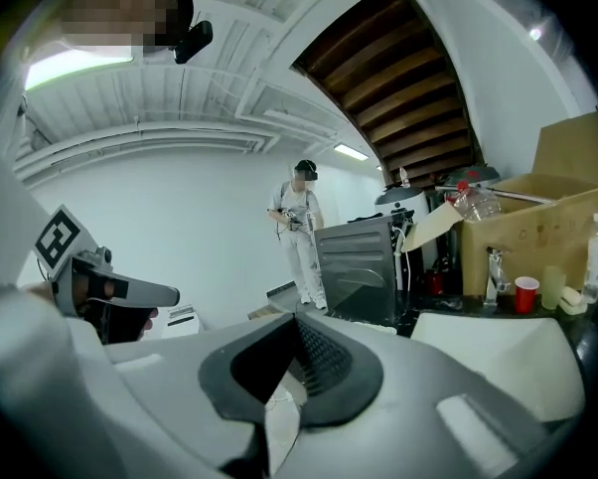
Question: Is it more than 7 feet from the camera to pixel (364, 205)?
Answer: Yes

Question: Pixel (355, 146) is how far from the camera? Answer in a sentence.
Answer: From the lens, pixel (355, 146) is about 10.5 feet away.

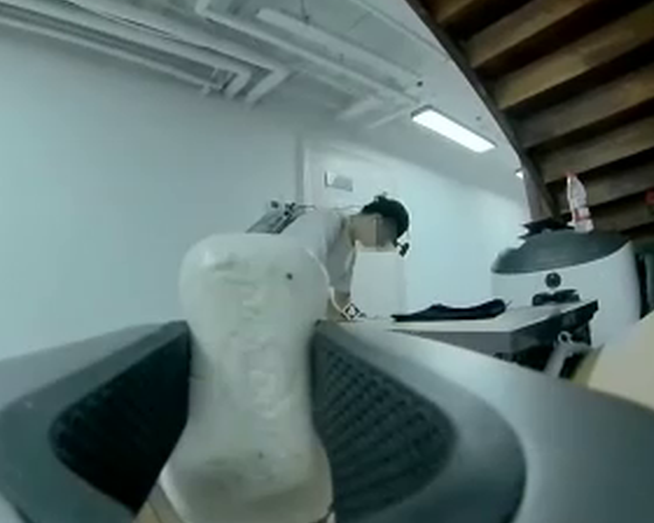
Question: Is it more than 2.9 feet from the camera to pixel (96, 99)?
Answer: Yes

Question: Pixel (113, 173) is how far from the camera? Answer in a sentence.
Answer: From the lens, pixel (113, 173) is about 5.5 feet away.

